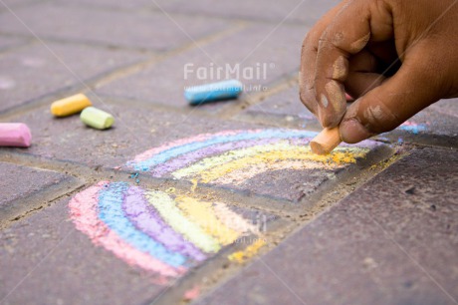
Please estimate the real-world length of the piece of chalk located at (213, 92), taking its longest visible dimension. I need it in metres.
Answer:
0.046m
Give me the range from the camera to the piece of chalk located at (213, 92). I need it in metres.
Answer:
0.717m
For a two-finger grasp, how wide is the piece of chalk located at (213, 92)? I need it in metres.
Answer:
0.013m
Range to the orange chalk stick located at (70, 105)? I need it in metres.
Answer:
0.700m
